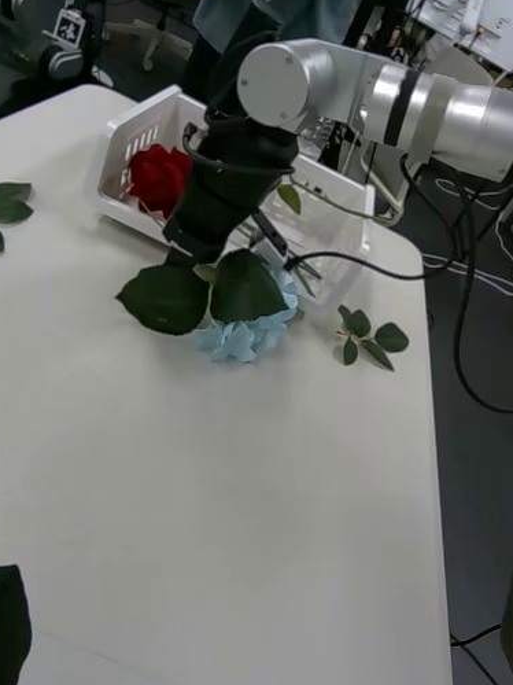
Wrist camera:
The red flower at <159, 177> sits 27.3 inches from the camera.
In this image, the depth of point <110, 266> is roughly 25.7 inches.
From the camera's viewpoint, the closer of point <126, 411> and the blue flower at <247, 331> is point <126, 411>.
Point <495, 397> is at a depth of 86.0 inches.
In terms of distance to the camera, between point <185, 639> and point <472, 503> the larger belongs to point <472, 503>.
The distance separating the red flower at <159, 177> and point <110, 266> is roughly 5.5 inches.
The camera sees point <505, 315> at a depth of 108.6 inches.
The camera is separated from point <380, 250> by 38.9 inches.
